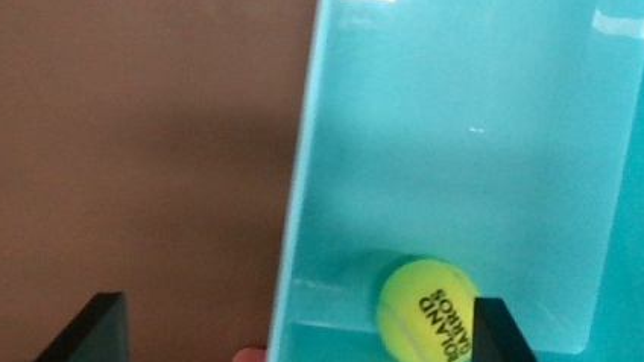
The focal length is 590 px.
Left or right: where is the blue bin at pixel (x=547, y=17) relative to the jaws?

right

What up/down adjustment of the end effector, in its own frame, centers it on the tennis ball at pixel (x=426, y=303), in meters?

0.085 down

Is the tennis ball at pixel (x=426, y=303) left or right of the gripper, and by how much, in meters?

0.062 right

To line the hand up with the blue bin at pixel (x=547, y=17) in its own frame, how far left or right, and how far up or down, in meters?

0.152 right, 0.086 up

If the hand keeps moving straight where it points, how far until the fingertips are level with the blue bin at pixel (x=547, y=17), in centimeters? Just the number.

24.6

